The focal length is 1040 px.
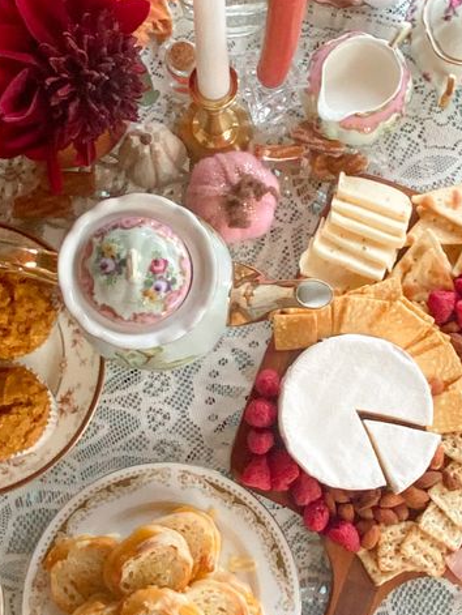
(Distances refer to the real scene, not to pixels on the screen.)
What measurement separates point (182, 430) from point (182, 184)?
0.26 metres

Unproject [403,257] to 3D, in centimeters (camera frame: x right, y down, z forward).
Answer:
(18, -5, 109)

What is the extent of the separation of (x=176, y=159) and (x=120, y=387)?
0.82 feet

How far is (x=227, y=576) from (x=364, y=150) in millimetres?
481

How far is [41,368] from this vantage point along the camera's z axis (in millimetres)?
1071

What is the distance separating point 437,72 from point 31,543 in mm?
664

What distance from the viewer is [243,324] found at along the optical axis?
1.03m

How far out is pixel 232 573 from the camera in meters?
1.06

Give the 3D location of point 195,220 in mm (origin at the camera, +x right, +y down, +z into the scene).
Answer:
(-30, -72, 856)

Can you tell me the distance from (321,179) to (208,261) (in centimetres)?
33

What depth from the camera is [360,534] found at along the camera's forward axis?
1061 mm

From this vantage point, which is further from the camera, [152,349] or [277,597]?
[277,597]

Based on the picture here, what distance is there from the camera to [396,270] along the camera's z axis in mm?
1090

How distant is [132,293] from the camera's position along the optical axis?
2.72 feet

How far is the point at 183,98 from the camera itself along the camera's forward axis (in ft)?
3.76

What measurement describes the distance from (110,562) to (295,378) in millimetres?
258

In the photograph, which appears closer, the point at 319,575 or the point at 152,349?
the point at 152,349

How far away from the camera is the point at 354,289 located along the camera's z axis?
3.58 feet

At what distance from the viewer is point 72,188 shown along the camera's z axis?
42.9 inches

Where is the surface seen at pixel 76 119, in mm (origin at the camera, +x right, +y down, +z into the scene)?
(-112, -136, 753)
